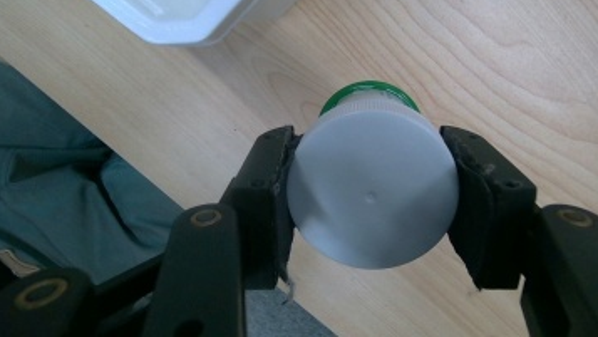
- please estimate depth for the small bottle
- 0.082m.
- Determine whether the small bottle is wider than 0.02m. (yes/no)
- Yes.
